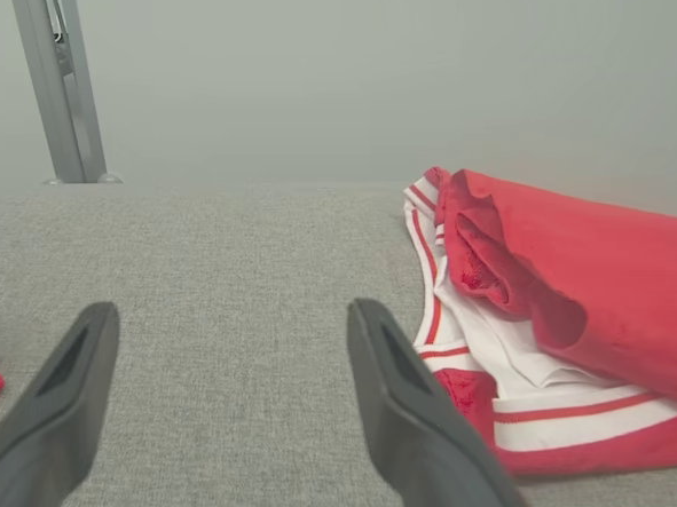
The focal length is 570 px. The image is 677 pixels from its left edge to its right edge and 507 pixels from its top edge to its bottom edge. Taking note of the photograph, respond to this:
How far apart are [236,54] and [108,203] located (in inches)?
13.60

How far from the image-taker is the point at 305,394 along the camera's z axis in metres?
0.232

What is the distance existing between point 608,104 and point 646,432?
596mm

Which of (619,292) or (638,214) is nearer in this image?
(619,292)

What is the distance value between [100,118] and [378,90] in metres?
0.354

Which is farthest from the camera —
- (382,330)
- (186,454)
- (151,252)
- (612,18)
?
(612,18)

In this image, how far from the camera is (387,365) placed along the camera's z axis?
9.0 centimetres

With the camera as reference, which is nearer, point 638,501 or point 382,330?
point 382,330

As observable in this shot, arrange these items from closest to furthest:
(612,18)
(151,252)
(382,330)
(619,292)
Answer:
(382,330), (619,292), (151,252), (612,18)

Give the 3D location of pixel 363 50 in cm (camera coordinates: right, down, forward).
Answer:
(2.6, -23.6, 67.8)

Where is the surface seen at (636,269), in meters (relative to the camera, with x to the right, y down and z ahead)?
(0.131, 0.008, 0.282)

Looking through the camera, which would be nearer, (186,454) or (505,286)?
(186,454)

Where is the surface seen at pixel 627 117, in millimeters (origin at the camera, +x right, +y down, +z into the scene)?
(334, -160, 741)

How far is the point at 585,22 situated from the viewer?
0.680 metres

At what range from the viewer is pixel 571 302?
233 mm

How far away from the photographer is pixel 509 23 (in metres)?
0.676

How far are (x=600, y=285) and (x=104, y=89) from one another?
2.046 ft

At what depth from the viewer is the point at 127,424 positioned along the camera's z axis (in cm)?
20.7

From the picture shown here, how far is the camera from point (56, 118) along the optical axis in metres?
0.681

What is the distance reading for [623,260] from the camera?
0.290 m

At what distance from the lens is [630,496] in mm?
212

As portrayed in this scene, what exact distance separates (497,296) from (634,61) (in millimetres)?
553

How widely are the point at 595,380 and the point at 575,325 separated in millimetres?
24
